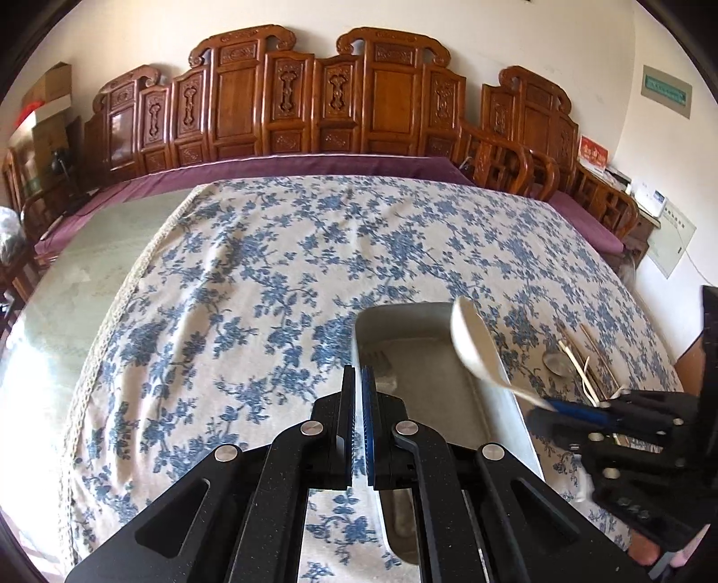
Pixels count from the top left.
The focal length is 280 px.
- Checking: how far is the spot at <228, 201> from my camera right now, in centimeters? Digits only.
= 46.7
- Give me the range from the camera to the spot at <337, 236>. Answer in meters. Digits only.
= 0.410
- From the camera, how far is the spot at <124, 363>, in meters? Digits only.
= 0.222
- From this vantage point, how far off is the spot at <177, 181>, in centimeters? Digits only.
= 86.1
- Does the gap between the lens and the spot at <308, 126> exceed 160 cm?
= no
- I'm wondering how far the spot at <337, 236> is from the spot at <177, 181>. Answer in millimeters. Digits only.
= 925
